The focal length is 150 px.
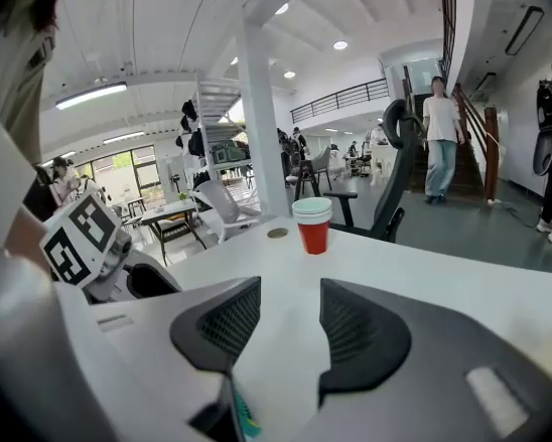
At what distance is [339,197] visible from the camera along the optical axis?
94.8cm

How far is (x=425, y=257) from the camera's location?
0.201 metres

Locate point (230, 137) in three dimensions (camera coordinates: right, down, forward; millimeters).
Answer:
(-593, -1036, 1703)

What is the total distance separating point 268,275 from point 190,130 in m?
2.247

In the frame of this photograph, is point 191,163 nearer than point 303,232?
No

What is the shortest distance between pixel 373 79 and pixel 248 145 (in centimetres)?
504.0

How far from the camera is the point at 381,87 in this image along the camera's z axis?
2.949 metres

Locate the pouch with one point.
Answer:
[248,421]

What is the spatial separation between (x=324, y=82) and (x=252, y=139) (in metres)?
5.193

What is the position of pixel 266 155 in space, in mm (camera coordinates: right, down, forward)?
(-100, -633, 1385)

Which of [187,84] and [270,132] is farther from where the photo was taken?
[187,84]

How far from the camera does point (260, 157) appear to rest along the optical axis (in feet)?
4.477

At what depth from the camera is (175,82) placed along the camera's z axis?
1700mm

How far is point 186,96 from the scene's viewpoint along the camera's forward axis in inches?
94.35

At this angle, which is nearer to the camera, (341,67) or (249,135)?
(249,135)

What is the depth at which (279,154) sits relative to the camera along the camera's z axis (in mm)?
1475

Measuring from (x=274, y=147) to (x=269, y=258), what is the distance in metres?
1.368

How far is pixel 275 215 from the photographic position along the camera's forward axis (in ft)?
5.293
